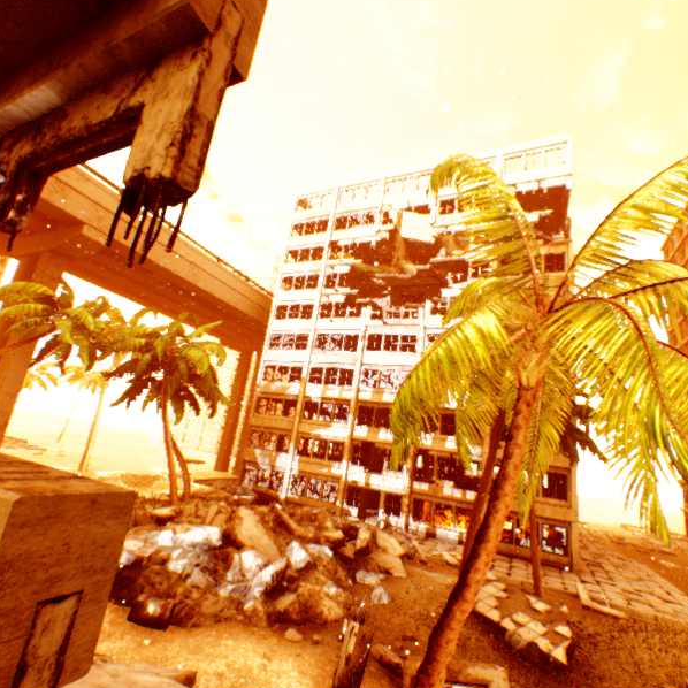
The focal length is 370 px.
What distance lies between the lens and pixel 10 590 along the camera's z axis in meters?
1.22

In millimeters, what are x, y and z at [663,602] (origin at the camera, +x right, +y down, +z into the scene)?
(15097, 12206, 17050)

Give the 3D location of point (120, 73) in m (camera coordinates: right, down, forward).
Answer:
(-1.37, -1.66, 2.30)

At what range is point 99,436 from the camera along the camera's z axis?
74.8 m

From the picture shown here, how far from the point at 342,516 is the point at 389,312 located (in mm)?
18769

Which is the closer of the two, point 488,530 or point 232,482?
point 488,530

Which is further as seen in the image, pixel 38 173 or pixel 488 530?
pixel 488 530

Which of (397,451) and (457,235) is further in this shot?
(457,235)

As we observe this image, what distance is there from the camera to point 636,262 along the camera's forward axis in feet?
15.7

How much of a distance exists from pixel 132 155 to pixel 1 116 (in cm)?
184

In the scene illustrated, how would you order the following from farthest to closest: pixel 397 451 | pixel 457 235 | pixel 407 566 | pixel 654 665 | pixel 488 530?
pixel 457 235 > pixel 407 566 > pixel 654 665 > pixel 397 451 > pixel 488 530

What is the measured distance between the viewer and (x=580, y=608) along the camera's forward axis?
15.1 metres

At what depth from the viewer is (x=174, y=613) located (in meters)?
8.59

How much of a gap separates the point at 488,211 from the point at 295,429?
90.7 feet

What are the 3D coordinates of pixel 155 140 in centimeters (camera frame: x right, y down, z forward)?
(-94, -102, 188)

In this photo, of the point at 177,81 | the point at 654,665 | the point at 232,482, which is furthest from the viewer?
the point at 232,482

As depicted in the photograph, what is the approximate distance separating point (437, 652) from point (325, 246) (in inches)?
1317

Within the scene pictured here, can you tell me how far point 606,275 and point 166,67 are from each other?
18.6 feet

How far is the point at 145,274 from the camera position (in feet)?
103

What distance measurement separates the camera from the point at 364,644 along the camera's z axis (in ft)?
22.1

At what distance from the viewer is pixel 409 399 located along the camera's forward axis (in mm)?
4140

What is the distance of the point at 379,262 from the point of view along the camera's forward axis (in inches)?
1526

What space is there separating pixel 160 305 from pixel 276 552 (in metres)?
33.9
